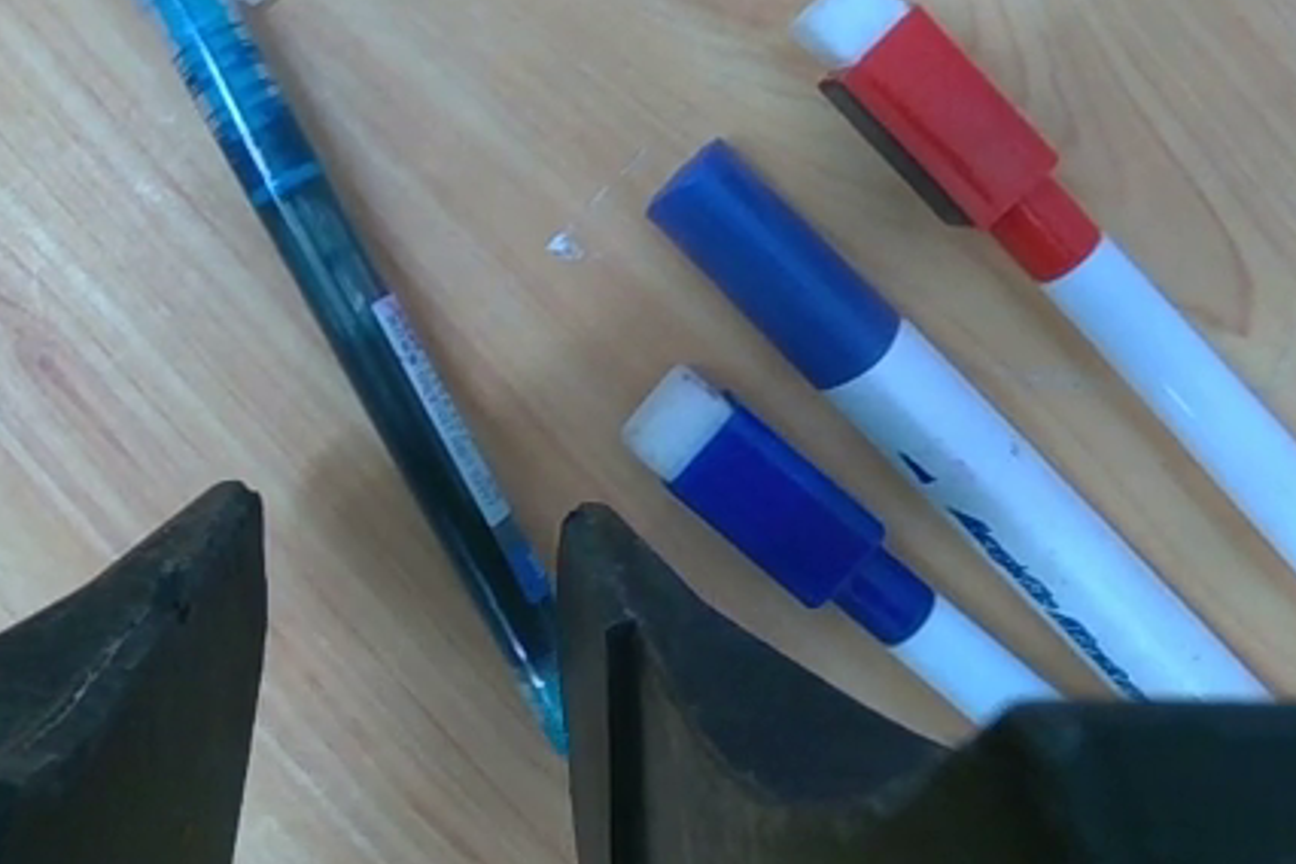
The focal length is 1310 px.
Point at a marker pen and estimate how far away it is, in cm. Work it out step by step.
Position in the image: (871, 363)
Opposite edges: (919, 487), (994, 412)
Span in the image = √((994 − 919)² + (487 − 412)²) = 106 px
Actual span ≈ 1.2 cm
Depth = focal length × actual span ÷ span in the image = 1310 × 1.2 ÷ 106 = 14.8 cm
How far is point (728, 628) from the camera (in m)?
0.102
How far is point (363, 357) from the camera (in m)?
0.153
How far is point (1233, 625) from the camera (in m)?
0.156
